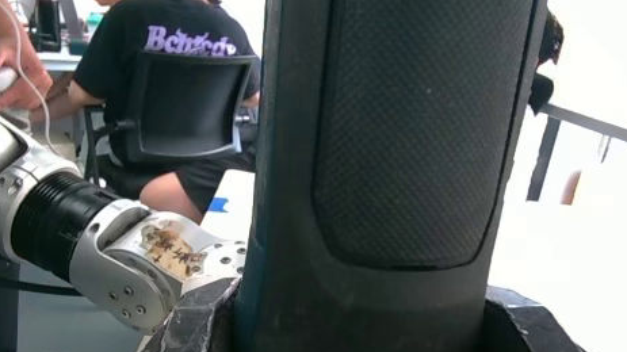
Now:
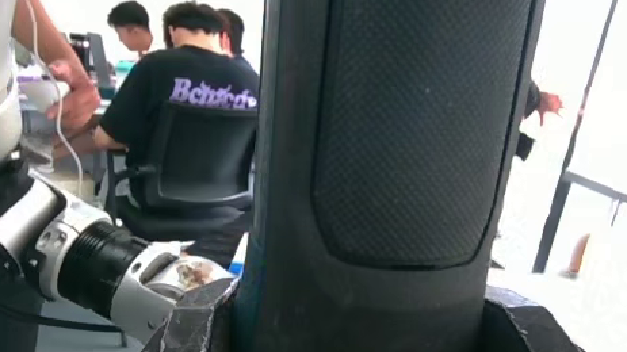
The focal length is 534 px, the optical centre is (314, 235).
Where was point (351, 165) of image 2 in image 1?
moved
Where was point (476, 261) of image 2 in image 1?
on the gripper
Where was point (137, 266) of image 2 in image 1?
moved
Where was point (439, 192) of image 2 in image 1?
on the gripper
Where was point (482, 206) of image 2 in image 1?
on the gripper
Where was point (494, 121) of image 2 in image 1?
on the gripper
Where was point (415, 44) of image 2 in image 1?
on the gripper
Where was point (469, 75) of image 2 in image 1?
on the gripper
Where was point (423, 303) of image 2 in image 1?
on the gripper
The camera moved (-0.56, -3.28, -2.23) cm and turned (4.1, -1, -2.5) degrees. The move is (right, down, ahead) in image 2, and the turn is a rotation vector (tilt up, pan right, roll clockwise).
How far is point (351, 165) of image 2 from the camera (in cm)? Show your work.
Match in image 1: it moved, so can't triangulate
Estimated depth: about 6.4 cm
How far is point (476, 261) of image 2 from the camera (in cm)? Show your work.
Match in image 1: it moves with the camera, so can't triangulate
Estimated depth: about 7.2 cm
